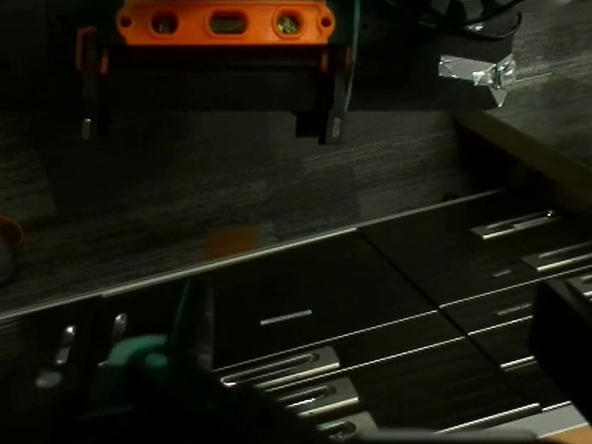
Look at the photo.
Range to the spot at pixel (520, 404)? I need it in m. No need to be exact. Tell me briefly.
0.7 m.

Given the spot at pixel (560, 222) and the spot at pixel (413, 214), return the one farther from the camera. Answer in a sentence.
That's the spot at pixel (413, 214).

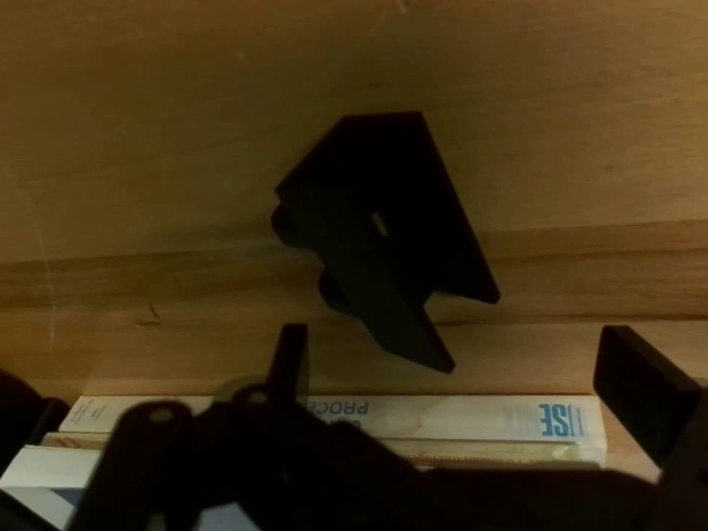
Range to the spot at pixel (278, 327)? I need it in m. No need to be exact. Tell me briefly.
0.2 m.

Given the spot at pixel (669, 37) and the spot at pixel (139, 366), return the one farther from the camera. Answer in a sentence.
That's the spot at pixel (139, 366).

